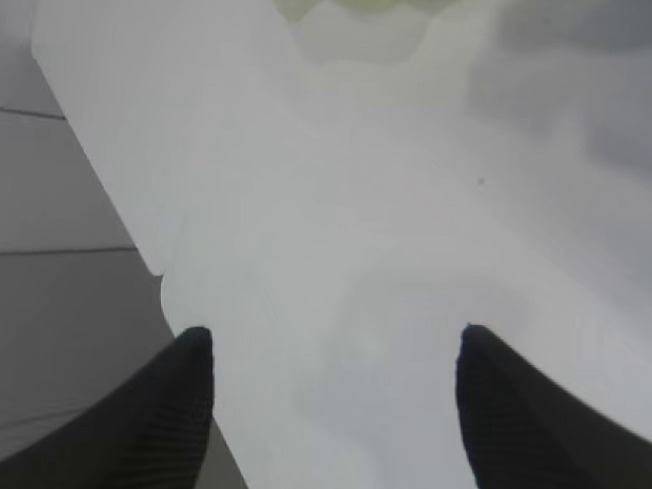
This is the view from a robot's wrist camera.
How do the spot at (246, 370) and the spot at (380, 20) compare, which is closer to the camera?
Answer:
spot at (380, 20)
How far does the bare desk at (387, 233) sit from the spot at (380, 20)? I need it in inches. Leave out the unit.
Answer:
5.0
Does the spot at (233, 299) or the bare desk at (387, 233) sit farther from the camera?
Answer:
spot at (233, 299)
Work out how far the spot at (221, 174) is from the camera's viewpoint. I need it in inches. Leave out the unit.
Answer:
17.2
